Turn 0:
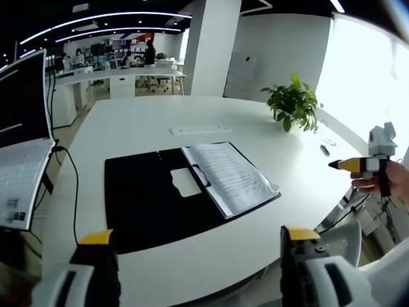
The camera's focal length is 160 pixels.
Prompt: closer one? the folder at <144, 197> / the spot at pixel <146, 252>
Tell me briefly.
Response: That's the spot at pixel <146, 252>.

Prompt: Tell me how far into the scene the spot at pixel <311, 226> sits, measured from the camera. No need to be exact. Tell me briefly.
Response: About 36 centimetres from the camera.

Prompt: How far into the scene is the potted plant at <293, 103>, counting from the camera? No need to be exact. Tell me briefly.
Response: Close to 80 centimetres.

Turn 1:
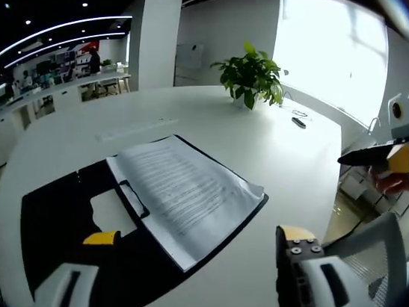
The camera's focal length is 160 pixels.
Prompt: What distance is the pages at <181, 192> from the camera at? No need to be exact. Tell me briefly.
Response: Close to 28 centimetres.

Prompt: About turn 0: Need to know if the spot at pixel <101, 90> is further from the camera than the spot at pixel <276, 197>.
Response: yes

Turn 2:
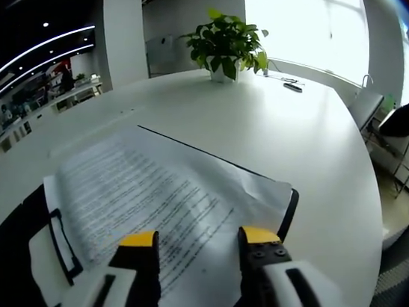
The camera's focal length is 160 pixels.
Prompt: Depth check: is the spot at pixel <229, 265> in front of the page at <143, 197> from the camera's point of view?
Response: yes

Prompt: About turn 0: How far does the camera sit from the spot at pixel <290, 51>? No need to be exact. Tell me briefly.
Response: Around 210 centimetres.

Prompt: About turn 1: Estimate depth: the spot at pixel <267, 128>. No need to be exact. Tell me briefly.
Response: Maybe 63 centimetres.

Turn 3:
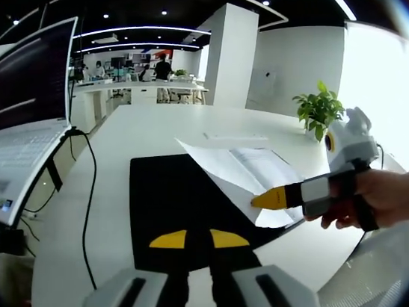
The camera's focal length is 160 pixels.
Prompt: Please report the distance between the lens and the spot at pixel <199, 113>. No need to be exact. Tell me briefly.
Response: Somewhere near 91 centimetres.

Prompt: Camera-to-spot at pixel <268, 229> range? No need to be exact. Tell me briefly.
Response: The camera is 25 centimetres from the spot at pixel <268, 229>.

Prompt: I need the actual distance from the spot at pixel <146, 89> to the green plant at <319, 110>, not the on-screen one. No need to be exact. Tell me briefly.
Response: It comes to 219 centimetres.

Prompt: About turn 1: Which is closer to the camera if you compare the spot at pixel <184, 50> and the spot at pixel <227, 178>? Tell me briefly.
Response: It's the spot at pixel <227, 178>.

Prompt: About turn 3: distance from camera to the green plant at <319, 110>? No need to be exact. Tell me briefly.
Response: Roughly 72 centimetres.

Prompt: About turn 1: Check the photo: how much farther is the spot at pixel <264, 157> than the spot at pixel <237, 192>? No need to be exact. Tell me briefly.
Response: 14 centimetres behind.

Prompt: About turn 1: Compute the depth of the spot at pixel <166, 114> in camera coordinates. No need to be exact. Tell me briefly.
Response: Roughly 62 centimetres.

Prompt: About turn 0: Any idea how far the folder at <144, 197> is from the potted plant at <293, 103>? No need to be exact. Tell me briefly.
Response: Roughly 91 centimetres.

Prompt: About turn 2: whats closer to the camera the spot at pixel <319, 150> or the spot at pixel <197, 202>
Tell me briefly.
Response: The spot at pixel <197, 202> is the nearer one.

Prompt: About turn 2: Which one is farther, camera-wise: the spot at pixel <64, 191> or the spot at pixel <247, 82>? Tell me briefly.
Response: Farther: the spot at pixel <247, 82>

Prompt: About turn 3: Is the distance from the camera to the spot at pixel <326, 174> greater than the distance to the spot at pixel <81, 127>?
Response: no

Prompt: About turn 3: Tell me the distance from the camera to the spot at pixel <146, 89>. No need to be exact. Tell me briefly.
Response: Somewhere near 211 centimetres.

